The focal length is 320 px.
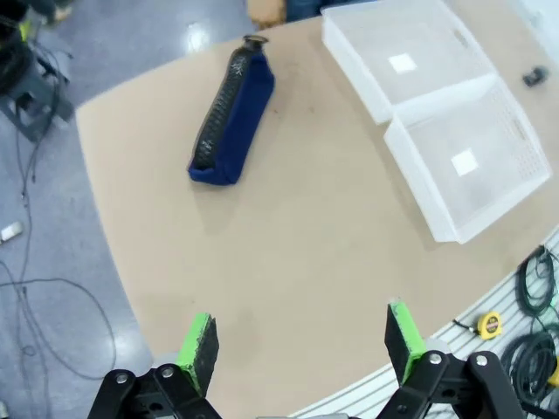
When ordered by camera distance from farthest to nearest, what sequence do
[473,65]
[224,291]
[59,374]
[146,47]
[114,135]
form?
[146,47] > [59,374] > [473,65] > [114,135] > [224,291]

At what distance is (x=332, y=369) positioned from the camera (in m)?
0.41

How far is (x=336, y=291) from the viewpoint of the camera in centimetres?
43.6

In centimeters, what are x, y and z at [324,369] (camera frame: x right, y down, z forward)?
(6.6, 22.4, 41.0)

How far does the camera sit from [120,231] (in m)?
0.43

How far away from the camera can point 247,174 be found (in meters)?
0.46

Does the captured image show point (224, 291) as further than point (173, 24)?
No

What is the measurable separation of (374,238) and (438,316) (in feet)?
0.55

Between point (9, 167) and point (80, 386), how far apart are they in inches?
48.99

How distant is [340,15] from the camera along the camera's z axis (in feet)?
1.53

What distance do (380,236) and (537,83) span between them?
0.64m

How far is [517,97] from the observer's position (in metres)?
0.54

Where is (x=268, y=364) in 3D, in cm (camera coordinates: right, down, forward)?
(-1.3, 21.1, 40.6)

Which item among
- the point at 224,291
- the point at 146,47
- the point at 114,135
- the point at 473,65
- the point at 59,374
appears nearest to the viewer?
the point at 224,291

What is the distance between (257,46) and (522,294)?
78.6 centimetres

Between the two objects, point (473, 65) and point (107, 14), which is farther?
point (107, 14)

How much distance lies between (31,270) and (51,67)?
3.509 feet

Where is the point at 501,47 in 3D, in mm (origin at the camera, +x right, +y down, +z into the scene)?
(561, -415, 569)

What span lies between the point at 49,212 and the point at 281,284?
1.41 metres

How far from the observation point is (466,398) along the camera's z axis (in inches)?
3.32

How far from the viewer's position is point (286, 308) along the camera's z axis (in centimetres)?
42.6

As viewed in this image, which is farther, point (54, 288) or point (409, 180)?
point (54, 288)

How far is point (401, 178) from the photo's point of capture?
478 millimetres
